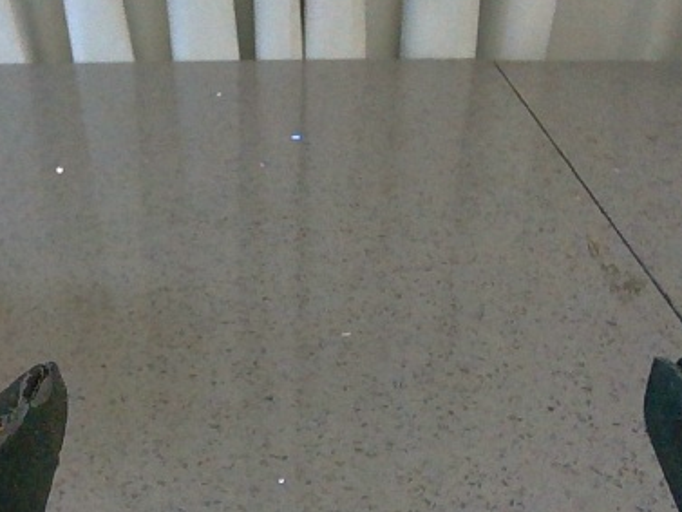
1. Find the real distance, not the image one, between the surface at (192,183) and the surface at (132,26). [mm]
288
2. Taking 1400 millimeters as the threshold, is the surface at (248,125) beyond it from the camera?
No.
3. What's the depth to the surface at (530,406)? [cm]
31.9
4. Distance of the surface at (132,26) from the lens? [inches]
26.8
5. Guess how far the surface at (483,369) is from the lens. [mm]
337
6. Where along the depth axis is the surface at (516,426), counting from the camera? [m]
0.309
